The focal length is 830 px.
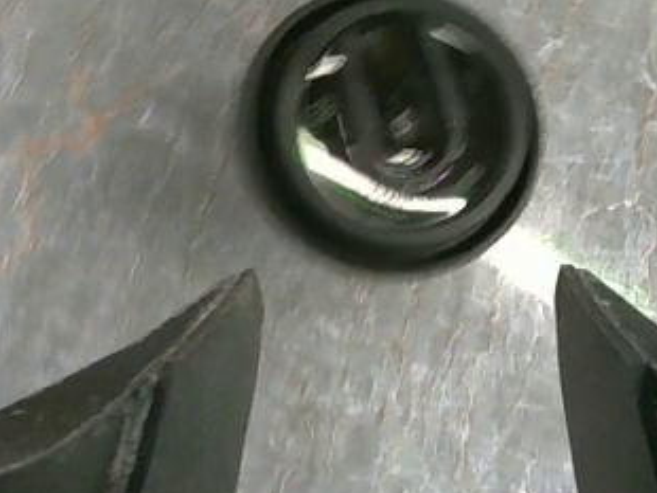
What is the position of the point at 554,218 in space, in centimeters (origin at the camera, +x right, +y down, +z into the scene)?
(9.3, -1.1, 33.6)

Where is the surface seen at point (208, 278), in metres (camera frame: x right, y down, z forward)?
(-0.045, 0.012, 0.325)

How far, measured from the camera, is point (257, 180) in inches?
9.54

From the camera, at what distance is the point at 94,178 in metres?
0.325

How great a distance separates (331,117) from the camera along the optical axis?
0.225 m

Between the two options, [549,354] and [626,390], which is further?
[549,354]

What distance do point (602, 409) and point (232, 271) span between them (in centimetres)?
22.6

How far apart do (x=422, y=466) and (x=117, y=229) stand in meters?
0.148

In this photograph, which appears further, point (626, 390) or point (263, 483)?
point (263, 483)

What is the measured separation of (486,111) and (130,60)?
0.527 feet

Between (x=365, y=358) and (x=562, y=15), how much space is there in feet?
0.549

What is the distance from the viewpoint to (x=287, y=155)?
8.86 inches

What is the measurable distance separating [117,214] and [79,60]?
62mm

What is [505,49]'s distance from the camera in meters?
0.235

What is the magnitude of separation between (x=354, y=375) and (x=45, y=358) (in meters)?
0.114

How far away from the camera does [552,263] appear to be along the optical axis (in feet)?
1.099

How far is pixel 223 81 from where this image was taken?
331 mm

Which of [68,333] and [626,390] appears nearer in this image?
[626,390]

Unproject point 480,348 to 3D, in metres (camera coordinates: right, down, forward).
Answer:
(0.061, 0.040, 0.330)

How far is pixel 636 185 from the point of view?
13.39 inches

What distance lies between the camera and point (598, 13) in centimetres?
34.5
